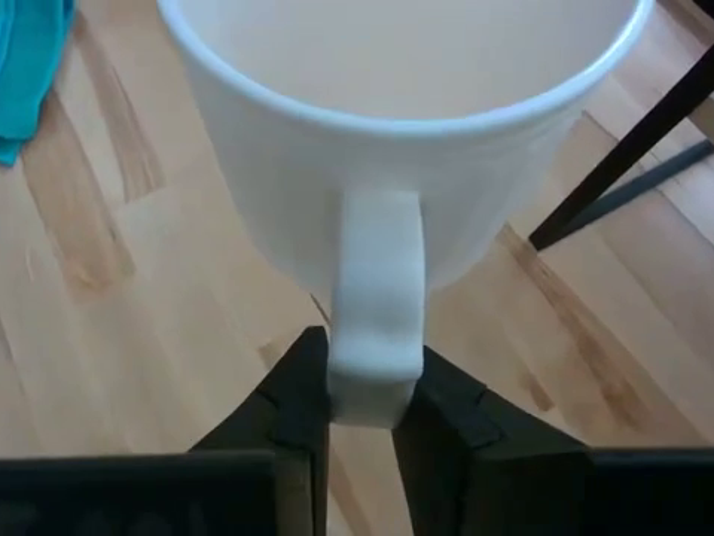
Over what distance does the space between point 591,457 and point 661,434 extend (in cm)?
28.8

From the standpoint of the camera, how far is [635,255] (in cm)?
31.4

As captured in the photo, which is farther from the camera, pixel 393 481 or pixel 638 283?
pixel 638 283

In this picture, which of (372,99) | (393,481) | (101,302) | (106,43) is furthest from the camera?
(106,43)

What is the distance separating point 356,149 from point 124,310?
0.265m

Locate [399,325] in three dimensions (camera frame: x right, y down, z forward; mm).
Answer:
(6, 9, 76)

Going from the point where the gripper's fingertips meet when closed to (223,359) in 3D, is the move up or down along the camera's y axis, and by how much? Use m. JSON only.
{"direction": "down", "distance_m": 0.036}

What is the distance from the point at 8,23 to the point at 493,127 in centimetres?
42.9

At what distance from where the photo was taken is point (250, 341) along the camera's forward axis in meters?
0.288

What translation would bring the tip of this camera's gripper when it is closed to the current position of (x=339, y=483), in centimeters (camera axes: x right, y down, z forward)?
(-1.2, 9.9, 15.4)

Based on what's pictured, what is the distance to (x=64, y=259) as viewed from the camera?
0.301 metres

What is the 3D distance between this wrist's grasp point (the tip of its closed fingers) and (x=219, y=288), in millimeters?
208

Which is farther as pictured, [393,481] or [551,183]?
[551,183]

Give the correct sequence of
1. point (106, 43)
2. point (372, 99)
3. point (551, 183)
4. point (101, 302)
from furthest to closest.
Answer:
point (106, 43) > point (551, 183) > point (101, 302) > point (372, 99)

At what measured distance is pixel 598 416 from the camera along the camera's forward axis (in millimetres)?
280

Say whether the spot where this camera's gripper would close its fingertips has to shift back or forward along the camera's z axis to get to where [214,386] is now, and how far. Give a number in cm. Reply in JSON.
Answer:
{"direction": "forward", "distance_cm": 16.9}

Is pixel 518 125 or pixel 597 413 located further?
pixel 597 413

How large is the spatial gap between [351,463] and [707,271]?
24.7 cm

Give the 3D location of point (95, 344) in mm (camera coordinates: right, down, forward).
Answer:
(-160, 47, 284)

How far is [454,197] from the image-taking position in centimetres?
8.7

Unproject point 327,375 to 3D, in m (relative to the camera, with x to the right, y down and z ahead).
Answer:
(-0.005, 0.017, 0.076)

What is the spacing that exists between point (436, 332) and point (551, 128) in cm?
22.2

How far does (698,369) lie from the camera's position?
0.954 feet

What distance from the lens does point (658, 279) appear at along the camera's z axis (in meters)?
0.309

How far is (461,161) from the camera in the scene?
0.077 m

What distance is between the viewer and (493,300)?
30.1 centimetres

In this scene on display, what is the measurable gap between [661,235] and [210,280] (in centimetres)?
28.7
